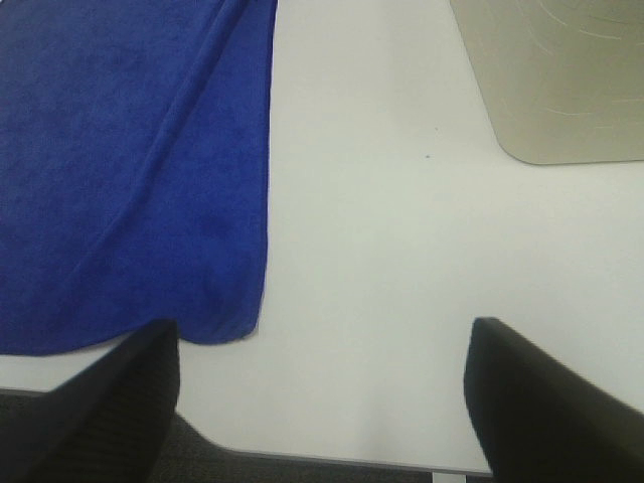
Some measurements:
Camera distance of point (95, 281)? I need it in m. The camera is 0.361 m from point (95, 281).
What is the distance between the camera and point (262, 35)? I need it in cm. Looks like 51.6 cm.
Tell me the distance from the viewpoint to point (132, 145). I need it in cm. Approximately 43.3 cm.
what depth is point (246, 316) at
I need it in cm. Looks like 34.5 cm.
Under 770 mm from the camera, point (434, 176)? yes
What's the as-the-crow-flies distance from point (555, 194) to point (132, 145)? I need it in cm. They're about 35.1 cm apart.
